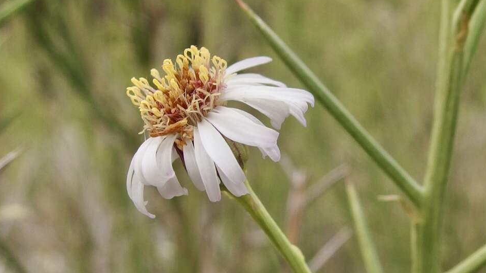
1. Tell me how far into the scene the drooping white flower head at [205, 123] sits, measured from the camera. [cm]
7.4 cm
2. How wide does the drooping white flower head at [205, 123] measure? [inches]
0.5 in
